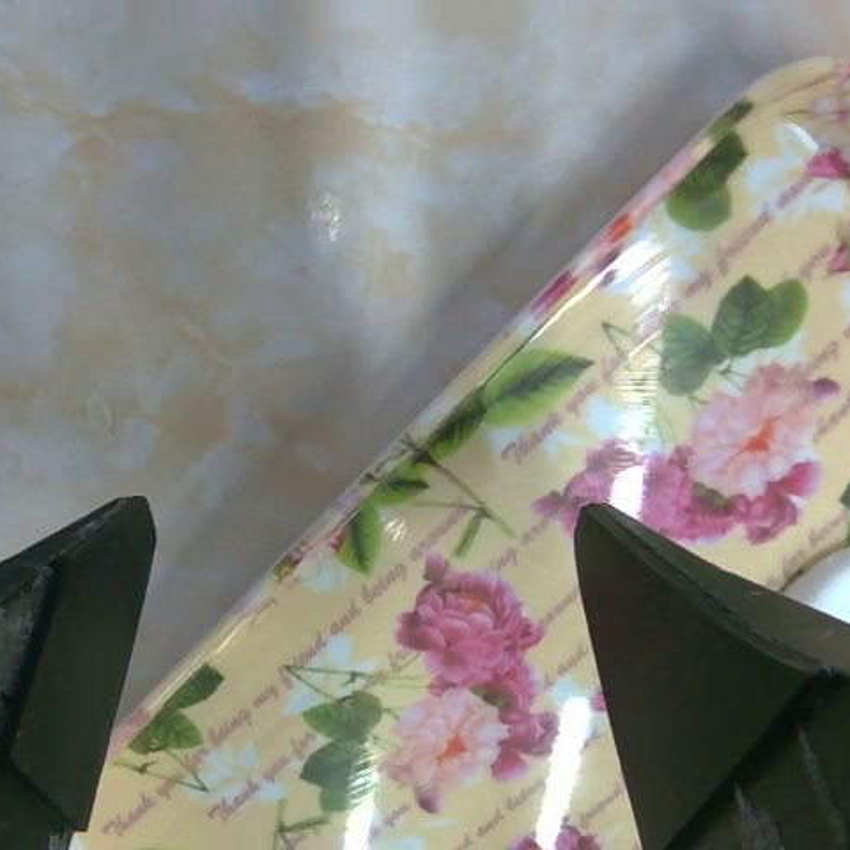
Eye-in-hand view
**Identify whether the yellow floral tray at 718,388 is left or right of the gripper in the image.**
right

